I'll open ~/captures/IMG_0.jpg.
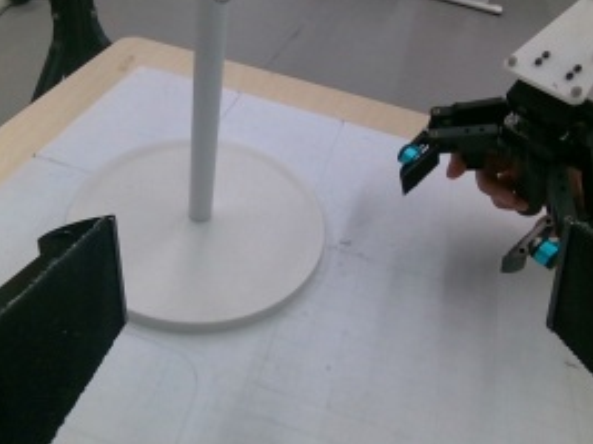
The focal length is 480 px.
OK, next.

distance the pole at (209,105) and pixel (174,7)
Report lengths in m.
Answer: 2.082
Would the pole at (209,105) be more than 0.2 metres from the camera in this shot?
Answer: yep
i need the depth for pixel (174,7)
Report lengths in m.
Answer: 2.132
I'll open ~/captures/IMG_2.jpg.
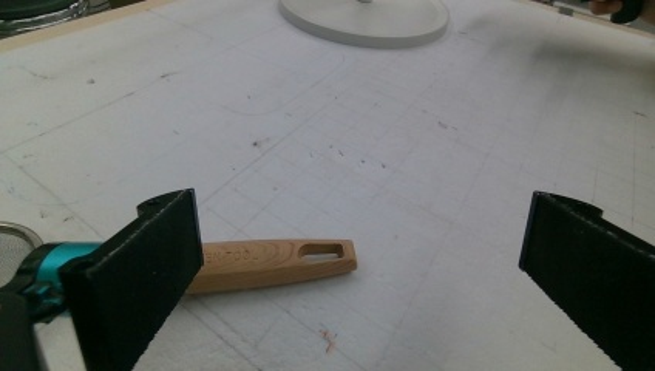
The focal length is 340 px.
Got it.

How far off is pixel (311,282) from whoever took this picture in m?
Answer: 0.163
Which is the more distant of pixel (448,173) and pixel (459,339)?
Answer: pixel (448,173)
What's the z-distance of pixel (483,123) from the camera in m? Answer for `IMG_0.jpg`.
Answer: 0.366
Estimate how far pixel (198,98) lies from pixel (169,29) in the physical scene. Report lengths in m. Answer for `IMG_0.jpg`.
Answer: 1.856
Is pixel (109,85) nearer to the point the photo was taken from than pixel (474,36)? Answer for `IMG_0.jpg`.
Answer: yep
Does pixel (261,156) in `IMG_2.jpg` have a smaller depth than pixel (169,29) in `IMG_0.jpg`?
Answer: yep
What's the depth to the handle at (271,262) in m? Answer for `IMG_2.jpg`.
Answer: 0.154
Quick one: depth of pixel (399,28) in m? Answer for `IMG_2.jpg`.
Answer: 0.377
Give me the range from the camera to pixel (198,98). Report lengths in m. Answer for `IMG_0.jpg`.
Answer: 0.312
